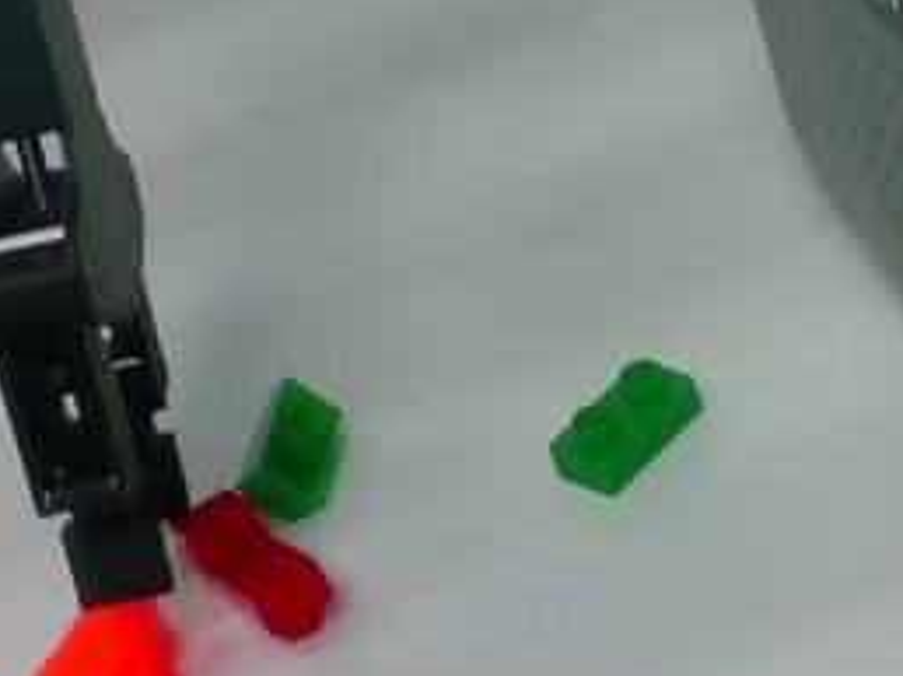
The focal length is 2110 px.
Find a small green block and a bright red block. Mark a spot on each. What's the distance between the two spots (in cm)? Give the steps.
Small green block: pixel (292, 443), depth: about 47.3 cm
Bright red block: pixel (103, 667), depth: about 42.1 cm
Difference in the image plane: about 5.1 cm
Depth difference = 47.3 - 42.1 = 5.2 cm
Distance = sqrt(difference in the image plane^2 + depth difference^2) = sqrt(5.1^2 + 5.2^2) = 7.3 cm
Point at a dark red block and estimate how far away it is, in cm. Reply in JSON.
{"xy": [257, 569], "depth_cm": 43.4}
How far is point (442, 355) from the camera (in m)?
0.502
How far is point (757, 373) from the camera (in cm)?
46.0
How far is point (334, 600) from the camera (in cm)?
44.0
